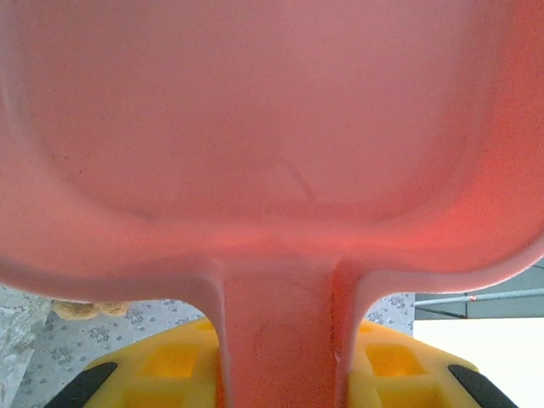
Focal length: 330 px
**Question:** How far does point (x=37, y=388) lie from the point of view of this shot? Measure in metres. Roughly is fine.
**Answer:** 0.73 m.

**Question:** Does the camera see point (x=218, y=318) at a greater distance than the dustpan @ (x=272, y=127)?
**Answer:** No.

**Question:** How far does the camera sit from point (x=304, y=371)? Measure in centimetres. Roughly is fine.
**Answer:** 7 cm.

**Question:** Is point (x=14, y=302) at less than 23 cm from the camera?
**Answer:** No.

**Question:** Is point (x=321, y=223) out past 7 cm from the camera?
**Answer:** Yes.

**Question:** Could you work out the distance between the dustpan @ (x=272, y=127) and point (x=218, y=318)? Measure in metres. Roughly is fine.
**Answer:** 0.05 m.

